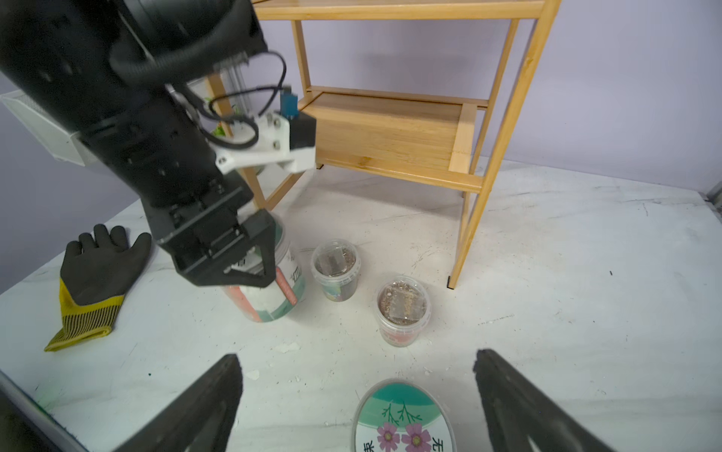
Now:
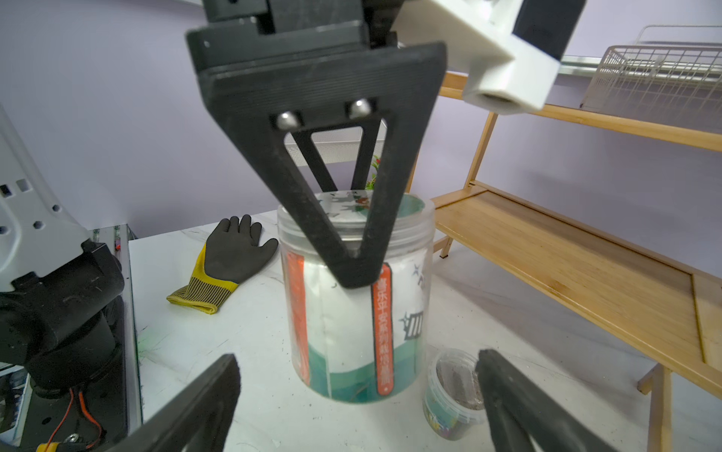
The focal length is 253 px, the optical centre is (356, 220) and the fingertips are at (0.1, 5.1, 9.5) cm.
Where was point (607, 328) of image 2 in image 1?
[396, 176]
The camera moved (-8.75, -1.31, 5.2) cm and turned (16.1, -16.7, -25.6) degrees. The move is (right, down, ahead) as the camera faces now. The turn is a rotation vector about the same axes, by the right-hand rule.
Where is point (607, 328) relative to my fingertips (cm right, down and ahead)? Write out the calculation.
Match in image 1: (396, 176)
Lens distortion: small
Corrected for the turn = (396, 176) rotated by (-16.1, 16.7, 25.6) degrees = (476, 286)
Shift in x = 476 − 607 = -131 px
Pixels from centre = 476 − 356 = 120 px
Depth = (focal length × move right − pixels from centre × move ahead) / shift = (253 × (-8.75) − 120 × 5.2) / (-131) = (-2213.75 − 624) / (-131) = -2837.75 / (-131) = 21.7 cm
Right of the camera ≈ 21.5 cm
Down from the camera ≈ 8.6 cm
From the fingertips = (right, down, depth) − fingertips = (21.5, 8.6, 21.7) − (0.1, 5.1, 9.5) = (21.4, 3.5, 12.2) cm
Would closing now pinch that exact spot? no
